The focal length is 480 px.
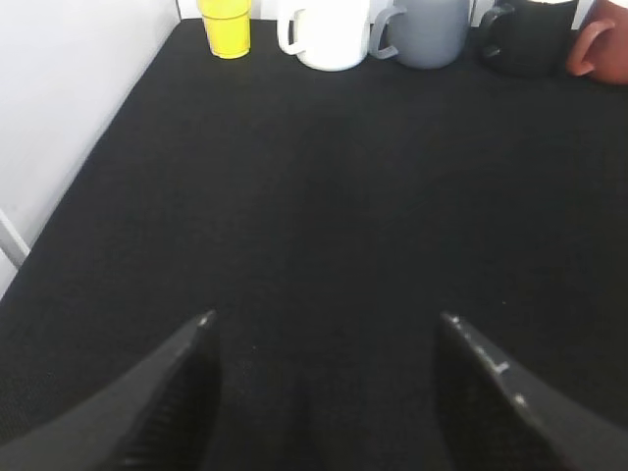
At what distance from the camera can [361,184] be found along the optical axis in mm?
423

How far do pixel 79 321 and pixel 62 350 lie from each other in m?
0.022

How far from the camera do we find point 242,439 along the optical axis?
279 mm

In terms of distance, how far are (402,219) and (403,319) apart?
0.094 m

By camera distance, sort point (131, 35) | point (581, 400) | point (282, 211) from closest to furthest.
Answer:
point (581, 400) → point (282, 211) → point (131, 35)

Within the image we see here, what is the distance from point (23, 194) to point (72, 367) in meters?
0.167

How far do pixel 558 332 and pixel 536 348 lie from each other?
2.2cm

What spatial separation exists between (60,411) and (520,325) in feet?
0.971

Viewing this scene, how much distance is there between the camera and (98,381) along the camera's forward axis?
303 millimetres

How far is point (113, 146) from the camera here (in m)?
0.465

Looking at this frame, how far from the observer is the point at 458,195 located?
1.351 feet

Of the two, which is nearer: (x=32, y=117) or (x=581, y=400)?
(x=581, y=400)

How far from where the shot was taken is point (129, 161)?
0.449 m

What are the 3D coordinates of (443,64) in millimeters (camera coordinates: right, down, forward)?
(146, -175, 548)

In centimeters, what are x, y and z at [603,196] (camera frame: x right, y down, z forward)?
(24.3, -1.9, 40.9)

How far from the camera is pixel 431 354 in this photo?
311 millimetres

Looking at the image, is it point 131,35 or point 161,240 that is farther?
point 131,35

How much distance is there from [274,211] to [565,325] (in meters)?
0.229

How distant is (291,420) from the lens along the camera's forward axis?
28.5 cm

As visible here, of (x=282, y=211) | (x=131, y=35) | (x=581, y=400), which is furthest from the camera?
(x=131, y=35)

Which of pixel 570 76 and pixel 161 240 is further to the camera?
pixel 570 76

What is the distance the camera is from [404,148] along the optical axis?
0.455 meters

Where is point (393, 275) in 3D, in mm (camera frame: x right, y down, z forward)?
(59, 41, 356)
